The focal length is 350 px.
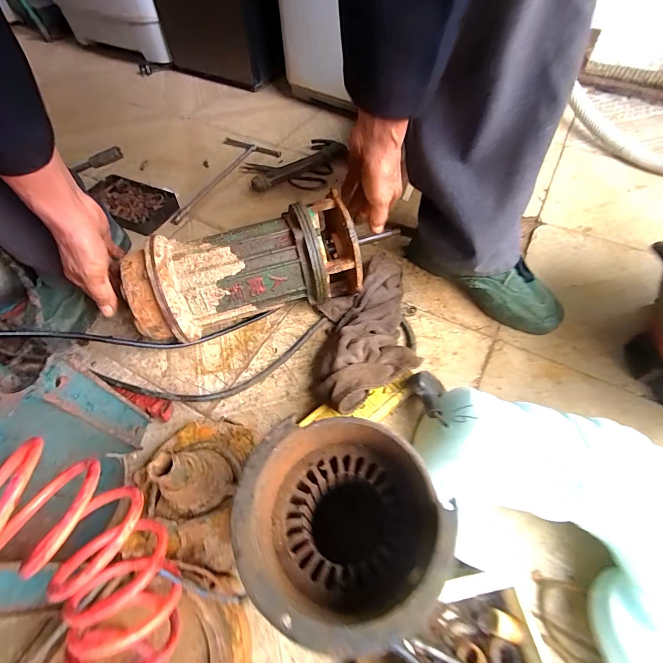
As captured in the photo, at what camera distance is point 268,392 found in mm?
490

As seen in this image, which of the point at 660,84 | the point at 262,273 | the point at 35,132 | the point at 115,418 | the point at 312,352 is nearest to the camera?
the point at 35,132

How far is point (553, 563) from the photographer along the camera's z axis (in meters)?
0.37

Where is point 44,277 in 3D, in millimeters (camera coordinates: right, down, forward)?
(-419, -79, 509)

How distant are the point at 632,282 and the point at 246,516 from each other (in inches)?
26.46

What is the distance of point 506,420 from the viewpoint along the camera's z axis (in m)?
0.38

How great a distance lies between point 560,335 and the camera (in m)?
0.52

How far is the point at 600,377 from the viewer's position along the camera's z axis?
1.584 ft

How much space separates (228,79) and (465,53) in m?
0.97

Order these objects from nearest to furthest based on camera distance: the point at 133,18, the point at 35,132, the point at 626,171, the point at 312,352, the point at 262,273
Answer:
the point at 35,132 < the point at 262,273 < the point at 312,352 < the point at 626,171 < the point at 133,18

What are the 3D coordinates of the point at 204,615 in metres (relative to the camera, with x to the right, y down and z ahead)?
(-0.111, 0.248, 0.305)

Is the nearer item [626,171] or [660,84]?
[626,171]

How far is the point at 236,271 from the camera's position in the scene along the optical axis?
1.495 feet

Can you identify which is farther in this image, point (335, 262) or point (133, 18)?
point (133, 18)

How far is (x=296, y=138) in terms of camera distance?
0.87m

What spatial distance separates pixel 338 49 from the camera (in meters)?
0.75

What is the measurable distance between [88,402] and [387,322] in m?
0.37

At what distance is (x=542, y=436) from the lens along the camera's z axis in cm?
36.2

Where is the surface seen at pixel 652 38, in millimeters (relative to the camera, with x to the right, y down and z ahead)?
(856, -783, 933)

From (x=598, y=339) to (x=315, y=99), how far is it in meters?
0.90

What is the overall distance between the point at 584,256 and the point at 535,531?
0.48 metres

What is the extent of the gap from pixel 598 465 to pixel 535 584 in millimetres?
140

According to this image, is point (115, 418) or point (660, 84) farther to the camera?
point (660, 84)
